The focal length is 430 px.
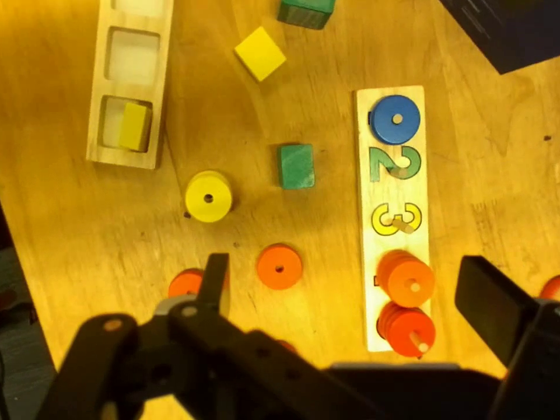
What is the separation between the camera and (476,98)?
35.1 centimetres

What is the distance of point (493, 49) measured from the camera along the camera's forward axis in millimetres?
335

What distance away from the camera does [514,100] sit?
353 mm

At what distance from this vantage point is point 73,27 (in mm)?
324

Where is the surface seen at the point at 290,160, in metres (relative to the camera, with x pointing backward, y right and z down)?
(-0.314, 0.007, -0.036)

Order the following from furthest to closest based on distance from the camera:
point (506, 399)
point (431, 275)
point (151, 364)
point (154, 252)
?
1. point (154, 252)
2. point (431, 275)
3. point (151, 364)
4. point (506, 399)

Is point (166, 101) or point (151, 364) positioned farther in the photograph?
point (166, 101)

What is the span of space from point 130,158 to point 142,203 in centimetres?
3.9

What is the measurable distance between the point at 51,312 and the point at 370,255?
268mm

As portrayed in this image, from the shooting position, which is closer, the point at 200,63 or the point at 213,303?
the point at 213,303

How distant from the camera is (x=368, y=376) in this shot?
9.3cm

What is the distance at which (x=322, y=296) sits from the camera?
36.2 centimetres

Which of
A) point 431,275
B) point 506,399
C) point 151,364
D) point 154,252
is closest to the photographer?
point 506,399

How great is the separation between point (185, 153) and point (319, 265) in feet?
0.471

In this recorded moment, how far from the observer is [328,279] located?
0.361 m

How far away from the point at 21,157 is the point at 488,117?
1.232ft

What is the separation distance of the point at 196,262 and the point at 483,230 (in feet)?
0.790

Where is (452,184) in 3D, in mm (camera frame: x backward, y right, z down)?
(-358, 142, -21)

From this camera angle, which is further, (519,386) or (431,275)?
(431,275)

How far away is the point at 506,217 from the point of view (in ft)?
1.194

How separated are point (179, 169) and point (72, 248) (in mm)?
110

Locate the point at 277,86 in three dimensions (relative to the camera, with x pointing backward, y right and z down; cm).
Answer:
(-34.0, -0.2, -9.8)

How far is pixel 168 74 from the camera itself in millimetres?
333
